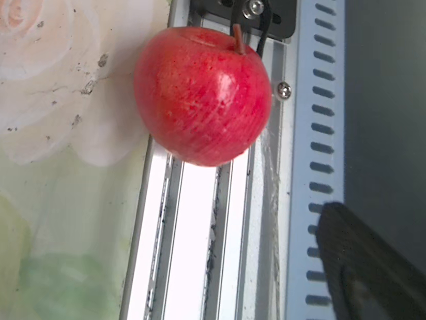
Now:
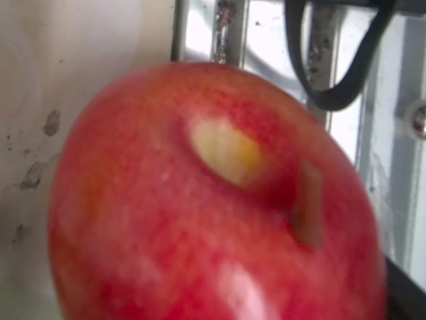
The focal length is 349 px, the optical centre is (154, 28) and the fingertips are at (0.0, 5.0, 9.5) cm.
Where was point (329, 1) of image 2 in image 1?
[243, 25]
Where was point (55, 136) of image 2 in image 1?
[103, 67]
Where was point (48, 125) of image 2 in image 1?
[100, 61]
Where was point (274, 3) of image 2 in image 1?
[218, 21]
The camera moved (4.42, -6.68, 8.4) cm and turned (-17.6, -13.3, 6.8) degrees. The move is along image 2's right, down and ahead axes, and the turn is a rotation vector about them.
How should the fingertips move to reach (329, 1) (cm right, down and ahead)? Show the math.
Same point in image 1: (243, 25)
Lens distortion: small
With the camera's turn undone = (243, 25) rotated by (17.6, 13.3, -6.8) degrees = (337, -110)
Shift in y = -110 - 1 = -111 px
Pixels from centre = -110 - 28 = -138 px
Depth = (focal length * move down - pixels from centre * move ahead) / shift = (349 * (-6.68) - (-138) * 8.4) / (-111) = (-2331.32 - (-1159.2)) / (-111) = -1172.12 / (-111) = 10.6 cm
Right of the camera = (x - centre x) * depth / focal length = (329 - 154) * 10.6 / 349 = 5.3 cm
Down from the camera = (y - centre y) * depth / focal length = (1 - 28) * 10.6 / 349 = -0.8 cm
Offset = (right, down, depth) - fingertips = (5.3, -0.8, 10.6) - (0.0, 5.0, 9.5) = (5.3, -5.8, 1.1) cm
Between the fingers? no
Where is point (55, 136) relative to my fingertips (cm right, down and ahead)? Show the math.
Same point in image 1: (103, 67)
Lens distortion: small
With the camera's turn undone = (103, 67) rotated by (17.6, 13.3, -6.8) degrees = (183, -40)
Shift in y = -40 - 136 = -176 px
Pixels from centre = -40 - 28 = -68 px
Depth = (focal length * move down - pixels from centre * move ahead) / shift = (349 * (-6.68) - (-68) * 8.4) / (-176) = (-2331.32 - (-571.2)) / (-176) = -1760.12 / (-176) = 10.0 cm
Right of the camera ~ -2.8 cm
Down from the camera ~ 2.9 cm
Offset = (right, down, depth) - fingertips = (-2.8, 2.9, 10.0) - (0.0, 5.0, 9.5) = (-2.8, -2.1, 0.5) cm
Between the fingers? maybe
